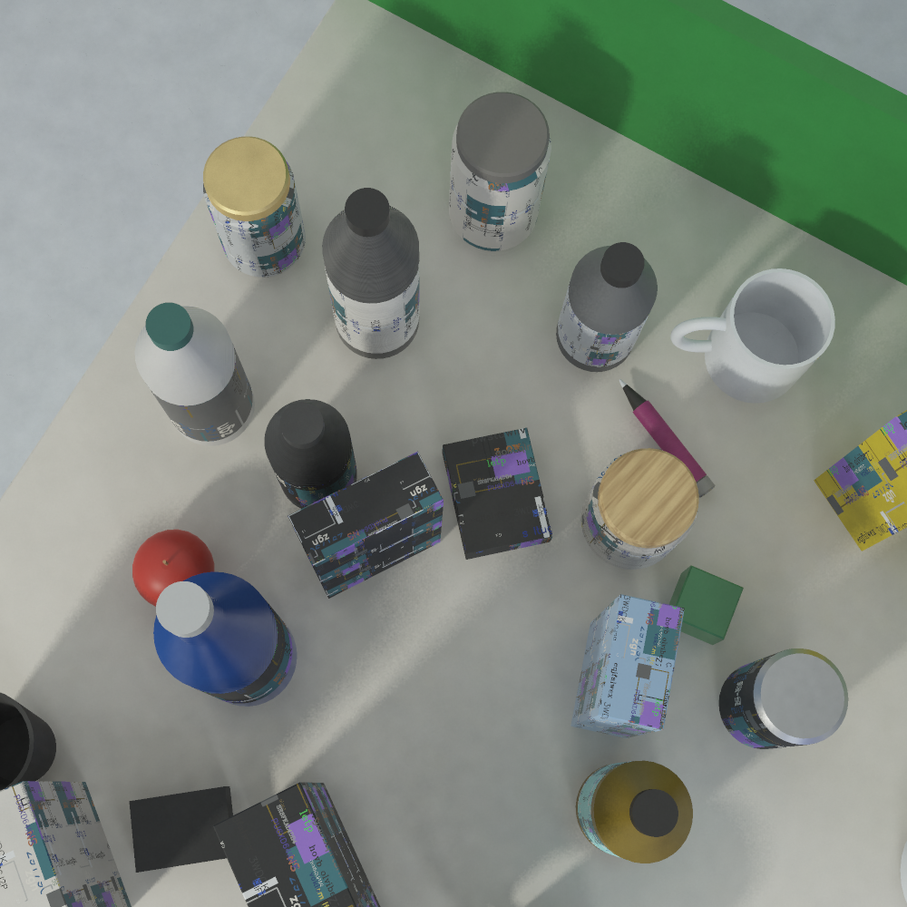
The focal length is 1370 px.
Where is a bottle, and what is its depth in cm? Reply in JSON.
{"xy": [195, 374], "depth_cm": 95.1}
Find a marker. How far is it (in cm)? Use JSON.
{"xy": [666, 437], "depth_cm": 109.5}
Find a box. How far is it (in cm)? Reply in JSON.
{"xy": [496, 493], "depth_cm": 106.8}
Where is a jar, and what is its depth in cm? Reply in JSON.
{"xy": [498, 170], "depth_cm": 100.7}
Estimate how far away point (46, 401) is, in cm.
202.7
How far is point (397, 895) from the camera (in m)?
1.023
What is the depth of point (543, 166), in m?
1.029
